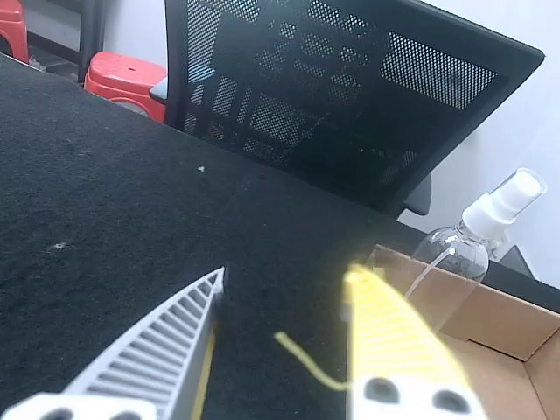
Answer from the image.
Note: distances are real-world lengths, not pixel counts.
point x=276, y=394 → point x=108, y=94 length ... 1362mm.
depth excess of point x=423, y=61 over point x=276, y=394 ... 238mm.
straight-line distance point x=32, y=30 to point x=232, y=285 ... 2293mm.
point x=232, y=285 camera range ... 286mm.
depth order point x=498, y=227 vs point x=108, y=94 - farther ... Point x=108, y=94.
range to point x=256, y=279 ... 299mm.
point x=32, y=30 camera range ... 2012mm.
